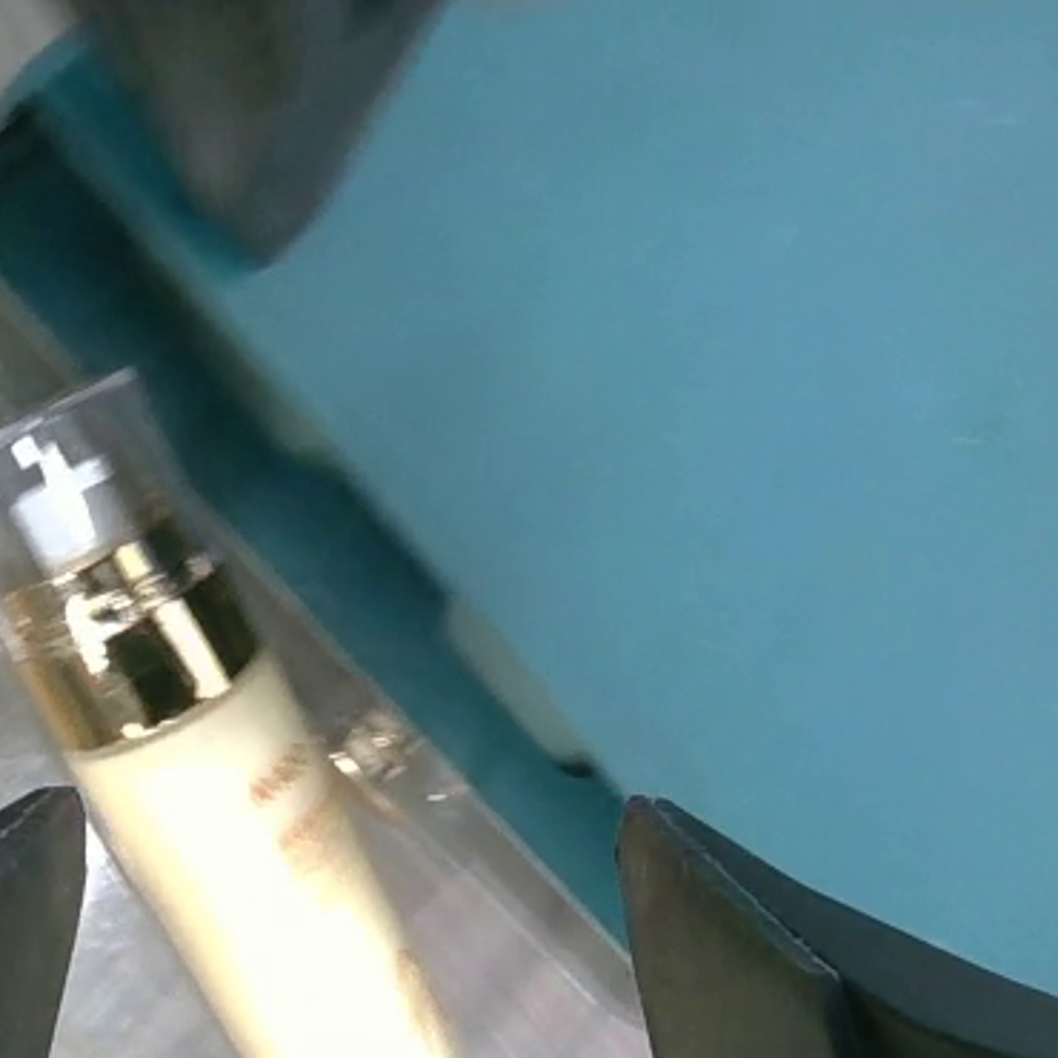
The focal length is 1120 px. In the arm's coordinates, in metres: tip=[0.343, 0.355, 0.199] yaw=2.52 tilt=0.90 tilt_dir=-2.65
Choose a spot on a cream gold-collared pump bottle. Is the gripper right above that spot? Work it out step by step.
Cream gold-collared pump bottle: at (170, 710)
Spot straight below the gripper: (209, 752)
Gap right in the picture ≈ -0.007 m
Gap up in the picture ≈ 0.008 m
Picture right, in the arm's axes = (cos(yaw), sin(yaw)) = (cos(2.52), sin(2.52)) = (-0.813, 0.582)
Picture up, in the arm's axes = (-sin(yaw), cos(yaw)) = (-0.582, -0.813)
Move = gap right × picture right + gap up × picture up = -0.007 × (-0.813, 0.582) + 0.008 × (-0.582, -0.813) = (0.001, -0.011) m
Goal = tip + move = (0.343, 0.355) + (0.001, -0.011) = (0.344, 0.344) m
Distance to move = √(0.001² + (-0.011)²) = 0.011 m
Lined up (within 0.02 m)? 0.011 < 0.02, so yes
